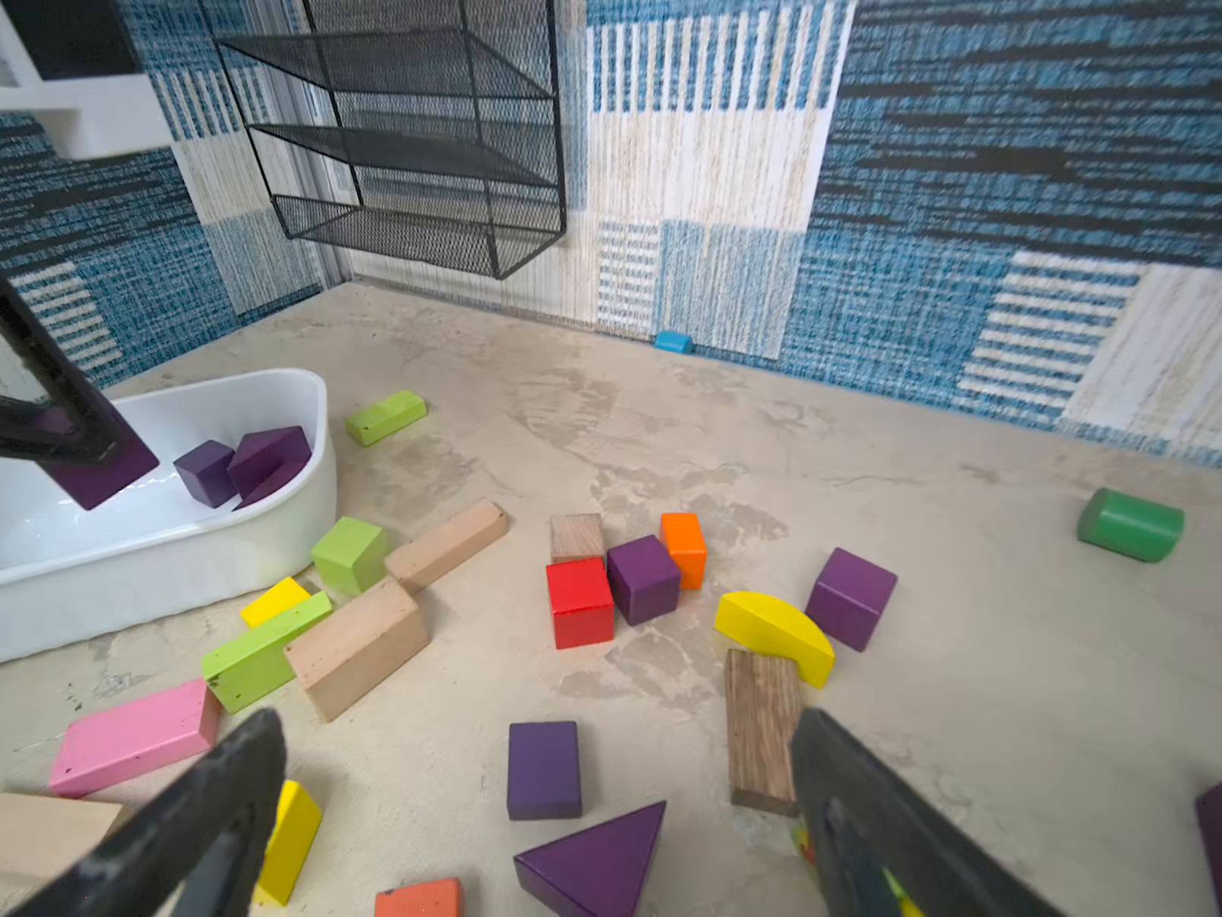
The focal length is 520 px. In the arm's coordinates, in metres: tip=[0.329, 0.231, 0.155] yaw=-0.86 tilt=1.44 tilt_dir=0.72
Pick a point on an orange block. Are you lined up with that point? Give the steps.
Orange block: pixel (683, 539)
Going straight down, the gripper lands: below the image
Error right in the image ≈ 0.069 m
Error up in the image ≈ 0.161 m
Image right, in the arm's axes = (cos(yaw), sin(yaw)) = (cos(-0.86), sin(-0.86)) = (0.652, -0.758)
Image up, in the arm's axes = (-sin(yaw), cos(yaw)) = (0.758, 0.652)
Move = error right × image right + error up × image up = 0.069 × (0.652, -0.758) + 0.161 × (0.758, 0.652) = (0.167, 0.053) m
Target = tip + move = (0.329, 0.231) + (0.167, 0.053) = (0.496, 0.284) m
Length of the move = √(0.167² + 0.053²) = 0.175 m
Lined up (within 0.02 m)? 0.175 ≥ 0.02, so no
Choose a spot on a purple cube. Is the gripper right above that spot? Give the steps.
Purple cube: pixel (851, 590)
Going straight down, the gripper lands: below the image
Error right in the image ≈ 0.142 m
Error up in the image ≈ 0.124 m
Image right, in the arm's axes = (cos(yaw), sin(yaw)) = (cos(-0.86), sin(-0.86)) = (0.652, -0.758)
Image up, in the arm's axes = (-sin(yaw), cos(yaw)) = (0.758, 0.652)
Move = error right × image right + error up × image up = 0.142 × (0.652, -0.758) + 0.124 × (0.758, 0.652) = (0.187, -0.027) m
Target = tip + move = (0.329, 0.231) + (0.187, -0.027) = (0.516, 0.204) m
Length of the move = √(0.187² + (-0.027)²) = 0.189 m
Lined up (within 0.02 m)? 0.189 ≥ 0.02, so no
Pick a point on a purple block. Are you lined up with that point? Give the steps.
Purple block: pixel (541, 743)
Going straight down, the gripper lands: below the image
Error right in the image ≈ -0.009 m
Error up in the image ≈ 0.068 m
Image right, in the arm's axes = (cos(yaw), sin(yaw)) = (cos(-0.86), sin(-0.86)) = (0.652, -0.758)
Image up, in the arm's axes = (-sin(yaw), cos(yaw)) = (0.758, 0.652)
Move = error right × image right + error up × image up = -0.009 × (0.652, -0.758) + 0.068 × (0.758, 0.652) = (0.046, 0.051) m
Target = tip + move = (0.329, 0.231) + (0.046, 0.051) = (0.375, 0.282) m
Length of the move = √(0.046² + 0.051²) = 0.069 m
Lined up (within 0.02 m)? 0.069 ≥ 0.02, so no
